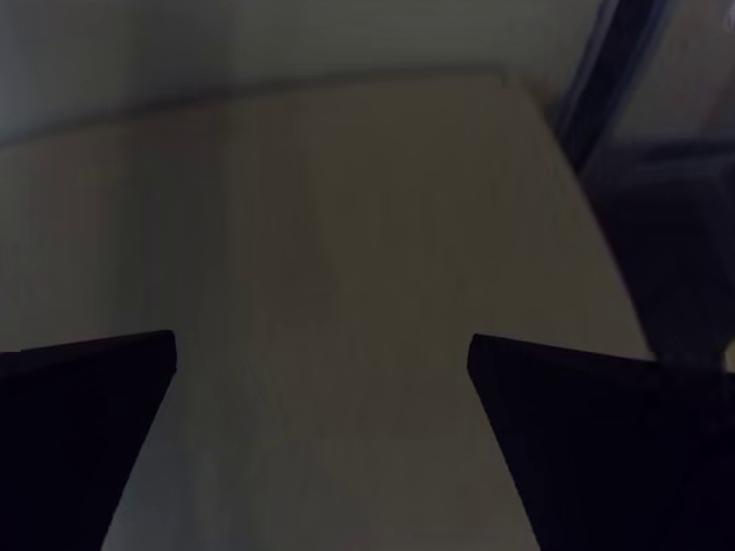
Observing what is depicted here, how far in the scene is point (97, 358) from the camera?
0.233 ft

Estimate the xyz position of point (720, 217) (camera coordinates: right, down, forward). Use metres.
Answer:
(1.425, -0.183, 1.478)

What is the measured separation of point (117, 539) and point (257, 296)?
20.7cm

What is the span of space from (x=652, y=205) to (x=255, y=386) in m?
1.657

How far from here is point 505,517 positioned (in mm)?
273

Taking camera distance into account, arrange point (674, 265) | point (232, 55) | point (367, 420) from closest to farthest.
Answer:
point (367, 420), point (232, 55), point (674, 265)

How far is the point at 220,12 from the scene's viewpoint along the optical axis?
1.171ft

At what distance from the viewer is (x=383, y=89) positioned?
0.440 m

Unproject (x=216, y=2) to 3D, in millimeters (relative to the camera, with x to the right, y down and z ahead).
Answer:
(-130, -240, 346)

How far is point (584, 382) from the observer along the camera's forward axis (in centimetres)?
6.8

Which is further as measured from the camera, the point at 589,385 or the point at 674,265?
the point at 674,265

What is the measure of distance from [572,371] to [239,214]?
33.1cm

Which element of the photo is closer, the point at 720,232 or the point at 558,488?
the point at 558,488

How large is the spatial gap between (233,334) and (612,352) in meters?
0.284

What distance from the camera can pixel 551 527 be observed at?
0.251ft

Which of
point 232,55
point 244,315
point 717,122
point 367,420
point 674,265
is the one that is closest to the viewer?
point 367,420

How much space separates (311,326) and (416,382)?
3.26 inches

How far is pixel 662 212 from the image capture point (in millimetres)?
1467

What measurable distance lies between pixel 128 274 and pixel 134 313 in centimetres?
3.5

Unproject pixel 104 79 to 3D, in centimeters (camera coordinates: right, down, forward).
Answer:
(-26.3, -19.3, 38.7)

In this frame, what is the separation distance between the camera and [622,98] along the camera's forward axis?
0.531m

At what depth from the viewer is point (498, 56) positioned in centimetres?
45.9

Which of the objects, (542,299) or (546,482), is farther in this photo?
(542,299)
